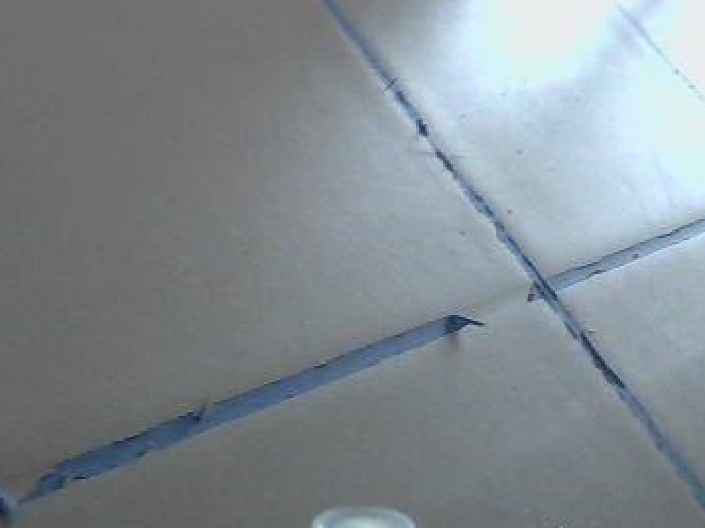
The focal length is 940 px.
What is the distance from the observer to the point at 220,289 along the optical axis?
0.463m

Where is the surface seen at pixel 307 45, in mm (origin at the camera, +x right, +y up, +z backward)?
(-30, 149, -635)

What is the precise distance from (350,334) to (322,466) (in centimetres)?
8.1

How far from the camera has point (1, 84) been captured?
18.54 inches

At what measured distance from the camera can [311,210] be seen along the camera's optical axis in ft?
1.754

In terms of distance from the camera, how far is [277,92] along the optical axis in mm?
585

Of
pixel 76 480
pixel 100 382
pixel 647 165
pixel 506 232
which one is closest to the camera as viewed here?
pixel 76 480

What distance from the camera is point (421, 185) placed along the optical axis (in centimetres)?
60.2

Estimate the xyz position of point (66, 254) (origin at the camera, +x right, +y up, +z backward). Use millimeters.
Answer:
(-131, 4, -427)

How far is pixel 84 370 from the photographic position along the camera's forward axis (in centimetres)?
39.7

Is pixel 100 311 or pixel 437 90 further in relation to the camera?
pixel 437 90

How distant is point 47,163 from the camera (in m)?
0.455

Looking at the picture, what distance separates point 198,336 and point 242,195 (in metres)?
0.102

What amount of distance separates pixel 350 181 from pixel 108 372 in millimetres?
217

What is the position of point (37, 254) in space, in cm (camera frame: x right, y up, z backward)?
(-14.2, 0.4, -42.0)

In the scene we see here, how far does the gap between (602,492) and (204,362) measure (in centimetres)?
22.6

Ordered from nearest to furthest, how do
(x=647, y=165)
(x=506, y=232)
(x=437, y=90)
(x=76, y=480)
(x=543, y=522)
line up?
(x=76, y=480) → (x=543, y=522) → (x=506, y=232) → (x=437, y=90) → (x=647, y=165)

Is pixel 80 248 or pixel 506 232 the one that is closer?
pixel 80 248

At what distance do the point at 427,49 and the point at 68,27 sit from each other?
0.291 metres

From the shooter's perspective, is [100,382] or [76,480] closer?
[76,480]

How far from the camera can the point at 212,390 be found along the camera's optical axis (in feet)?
1.392

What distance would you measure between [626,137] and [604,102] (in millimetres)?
40

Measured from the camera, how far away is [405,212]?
0.577 metres
